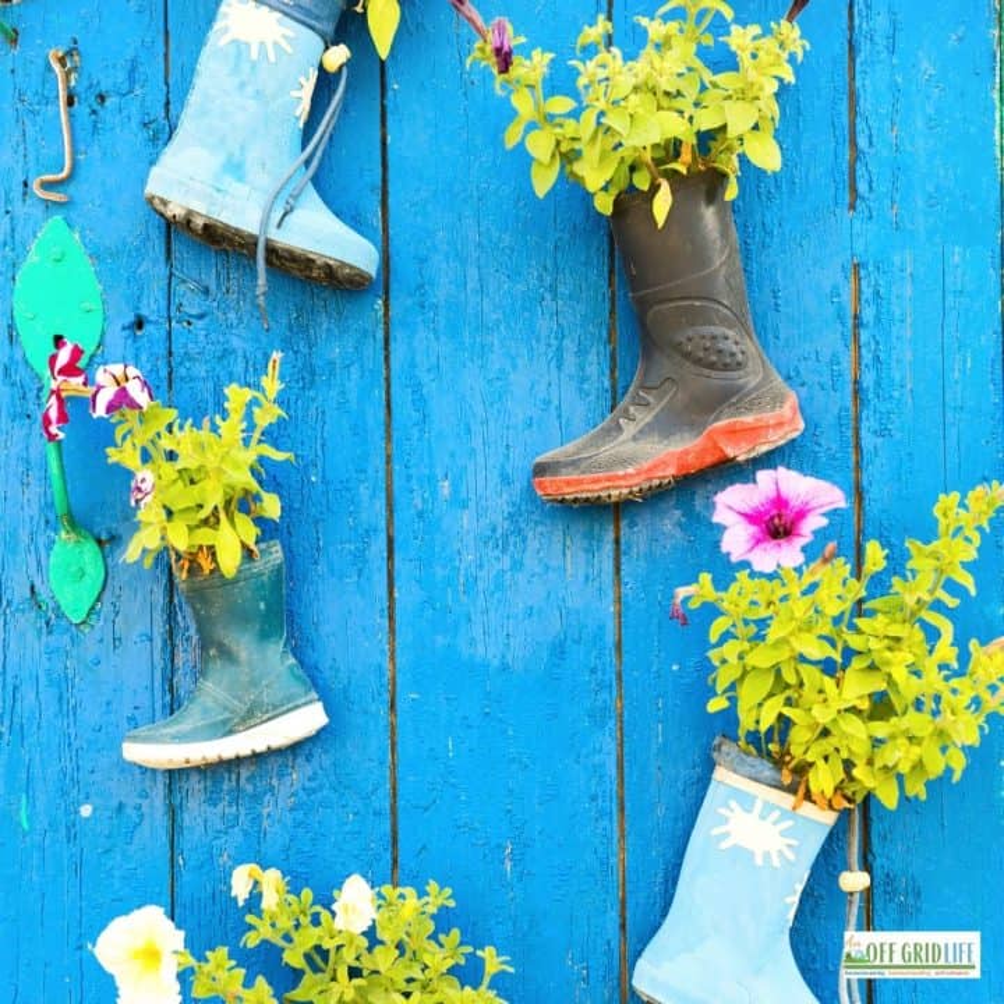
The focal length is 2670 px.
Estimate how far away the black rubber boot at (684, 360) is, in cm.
196.3
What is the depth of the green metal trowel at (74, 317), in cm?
202.8
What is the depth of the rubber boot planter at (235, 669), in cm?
196.7
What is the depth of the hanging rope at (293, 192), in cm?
198.7
